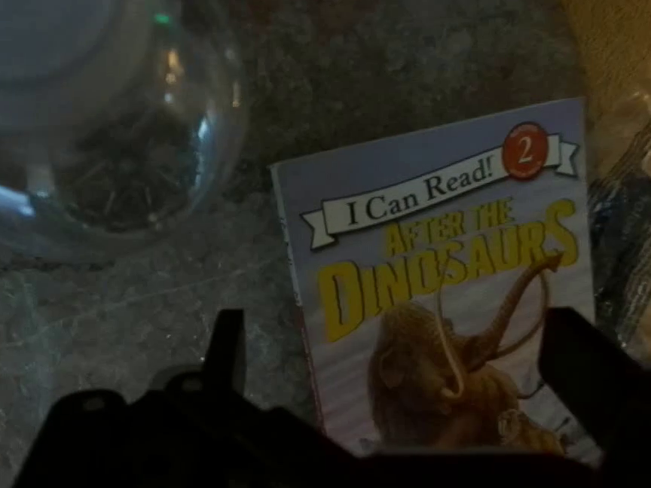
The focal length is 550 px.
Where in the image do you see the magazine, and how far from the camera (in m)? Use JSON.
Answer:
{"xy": [448, 297], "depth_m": 0.254}

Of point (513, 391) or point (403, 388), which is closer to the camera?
point (403, 388)

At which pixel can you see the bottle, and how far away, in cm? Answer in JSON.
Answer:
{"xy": [55, 124], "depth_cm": 6.5}

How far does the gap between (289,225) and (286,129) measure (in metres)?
0.062

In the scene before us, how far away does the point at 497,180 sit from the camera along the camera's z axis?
25.3 centimetres

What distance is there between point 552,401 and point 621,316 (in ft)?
0.191

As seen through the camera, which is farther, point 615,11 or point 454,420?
point 615,11

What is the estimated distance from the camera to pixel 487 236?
0.257 m

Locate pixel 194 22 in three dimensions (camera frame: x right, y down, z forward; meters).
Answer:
(-0.059, -0.099, 0.246)

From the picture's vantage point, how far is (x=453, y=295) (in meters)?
0.255

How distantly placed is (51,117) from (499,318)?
23.9cm

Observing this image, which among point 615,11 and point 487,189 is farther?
point 615,11

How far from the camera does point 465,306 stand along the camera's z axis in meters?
0.259

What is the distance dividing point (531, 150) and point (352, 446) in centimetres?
15.7

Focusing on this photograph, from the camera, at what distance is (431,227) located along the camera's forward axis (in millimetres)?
246

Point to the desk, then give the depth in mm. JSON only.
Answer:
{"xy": [410, 77], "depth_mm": 277}

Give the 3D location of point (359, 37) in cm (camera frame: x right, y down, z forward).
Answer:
(1.6, -9.9, 26.9)

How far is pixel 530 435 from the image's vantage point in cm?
28.3

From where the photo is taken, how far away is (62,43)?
0.194 feet

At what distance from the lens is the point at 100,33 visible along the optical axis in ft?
0.200
